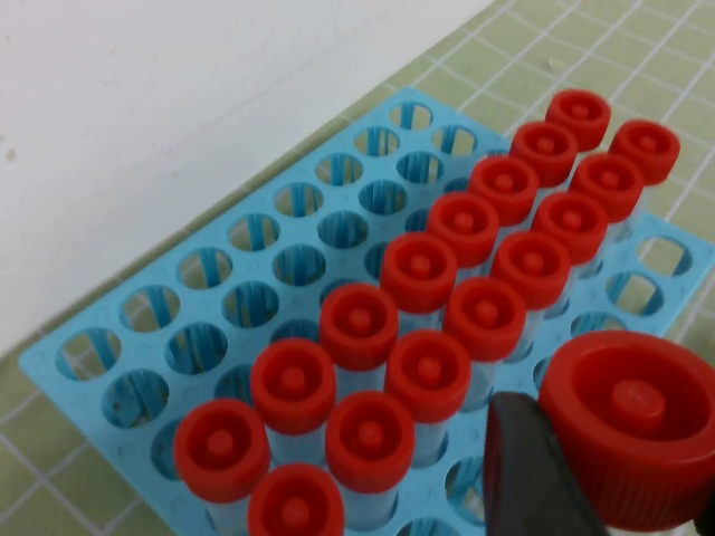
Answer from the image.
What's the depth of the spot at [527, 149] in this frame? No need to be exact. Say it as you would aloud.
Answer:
Thirty centimetres
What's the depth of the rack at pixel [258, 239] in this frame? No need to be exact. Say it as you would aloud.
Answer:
Thirty-six centimetres
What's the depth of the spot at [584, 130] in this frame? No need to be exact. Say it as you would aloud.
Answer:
Thirty-one centimetres
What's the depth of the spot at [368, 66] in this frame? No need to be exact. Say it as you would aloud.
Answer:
Forty-seven centimetres
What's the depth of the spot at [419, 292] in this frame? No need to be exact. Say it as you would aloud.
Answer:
Twenty-five centimetres
